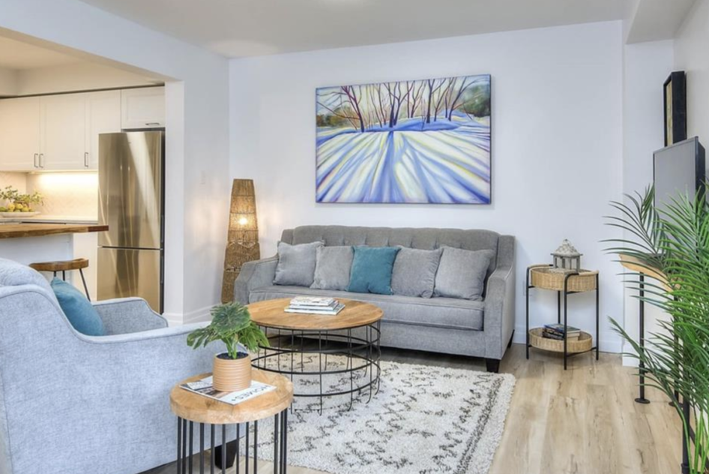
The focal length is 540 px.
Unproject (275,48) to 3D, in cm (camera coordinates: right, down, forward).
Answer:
(-73, -173, 498)

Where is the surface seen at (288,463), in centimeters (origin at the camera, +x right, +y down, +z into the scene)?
(-29, 98, 235)

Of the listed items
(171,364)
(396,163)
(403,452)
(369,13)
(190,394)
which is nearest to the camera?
(190,394)

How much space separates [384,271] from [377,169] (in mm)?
1085

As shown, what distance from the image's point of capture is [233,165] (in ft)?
17.8

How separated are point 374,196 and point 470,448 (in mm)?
2721

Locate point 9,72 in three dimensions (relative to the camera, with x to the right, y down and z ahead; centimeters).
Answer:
(-382, -182, 595)

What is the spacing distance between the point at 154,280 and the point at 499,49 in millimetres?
3595

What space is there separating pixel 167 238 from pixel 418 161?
2.34 metres

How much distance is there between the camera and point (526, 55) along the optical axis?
441cm

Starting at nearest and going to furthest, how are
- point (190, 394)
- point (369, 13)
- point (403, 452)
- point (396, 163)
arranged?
point (190, 394) < point (403, 452) < point (369, 13) < point (396, 163)

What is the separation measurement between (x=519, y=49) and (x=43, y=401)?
4.10 m

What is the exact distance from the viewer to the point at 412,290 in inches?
159

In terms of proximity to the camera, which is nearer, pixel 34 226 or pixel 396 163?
pixel 34 226

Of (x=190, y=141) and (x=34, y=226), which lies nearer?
(x=34, y=226)

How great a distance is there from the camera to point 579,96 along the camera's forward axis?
169 inches

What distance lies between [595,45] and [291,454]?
3.70m

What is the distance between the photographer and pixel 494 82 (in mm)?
4497

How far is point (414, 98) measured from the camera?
468 centimetres

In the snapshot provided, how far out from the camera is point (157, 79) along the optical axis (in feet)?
15.6

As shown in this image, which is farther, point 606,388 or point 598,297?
point 598,297

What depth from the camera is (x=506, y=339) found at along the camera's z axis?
12.6 feet

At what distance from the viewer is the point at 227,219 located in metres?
5.43
